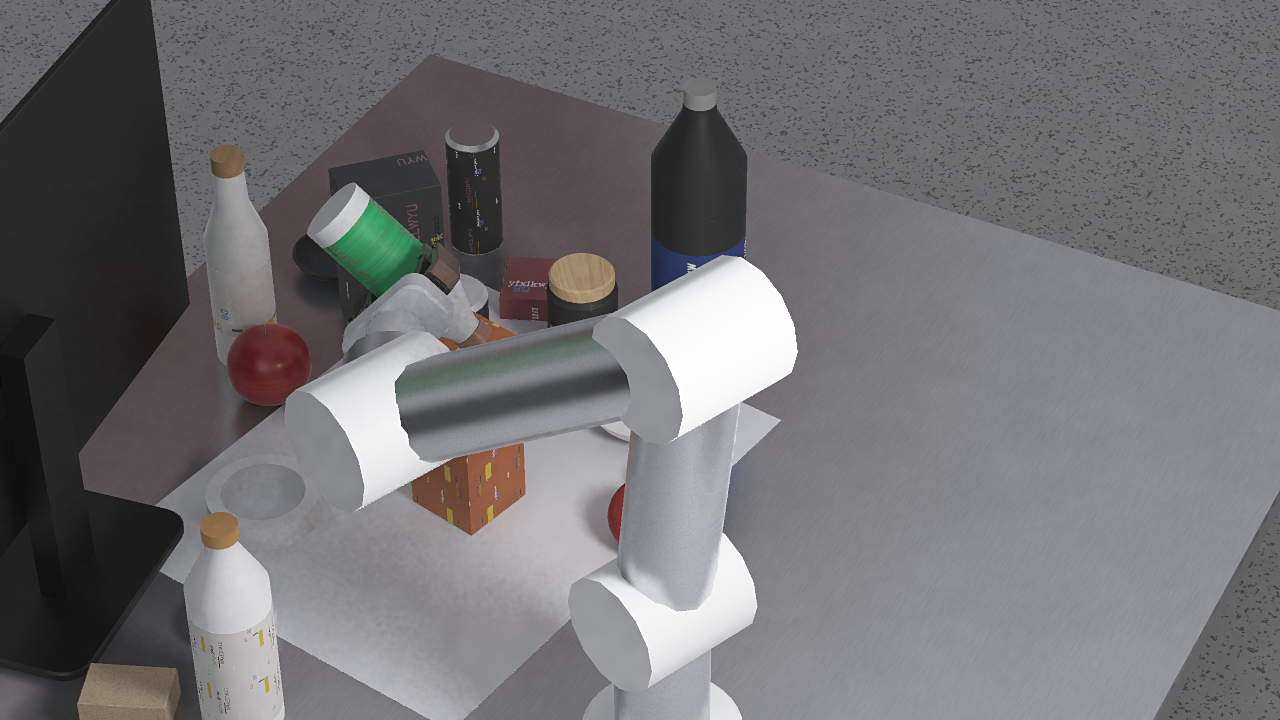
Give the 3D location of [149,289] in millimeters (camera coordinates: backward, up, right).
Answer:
(-2596, 63, -441)

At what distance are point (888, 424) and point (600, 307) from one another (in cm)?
29.0

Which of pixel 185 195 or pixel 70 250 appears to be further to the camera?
pixel 185 195

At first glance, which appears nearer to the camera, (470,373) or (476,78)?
(470,373)

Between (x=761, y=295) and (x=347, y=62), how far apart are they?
263.1cm

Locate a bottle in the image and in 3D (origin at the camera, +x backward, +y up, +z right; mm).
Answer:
[232, 628], at (-2297, -214, -324)

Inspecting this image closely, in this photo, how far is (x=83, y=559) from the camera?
8.248ft

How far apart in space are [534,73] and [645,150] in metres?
1.544

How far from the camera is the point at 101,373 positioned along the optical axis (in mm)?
2535

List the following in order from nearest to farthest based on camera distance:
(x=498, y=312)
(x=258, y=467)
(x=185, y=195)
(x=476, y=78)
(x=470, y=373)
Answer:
(x=470, y=373) < (x=258, y=467) < (x=498, y=312) < (x=476, y=78) < (x=185, y=195)

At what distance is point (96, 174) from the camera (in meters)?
2.447

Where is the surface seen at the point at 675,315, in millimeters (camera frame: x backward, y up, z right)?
(-2019, 31, 25)

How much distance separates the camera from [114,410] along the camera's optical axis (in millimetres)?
2714

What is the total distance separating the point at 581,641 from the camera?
7.466ft

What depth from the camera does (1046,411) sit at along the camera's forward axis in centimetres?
270.7

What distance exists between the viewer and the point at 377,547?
2.565 metres

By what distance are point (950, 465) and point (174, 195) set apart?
29.44 inches

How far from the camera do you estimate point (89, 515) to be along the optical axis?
8.479 feet
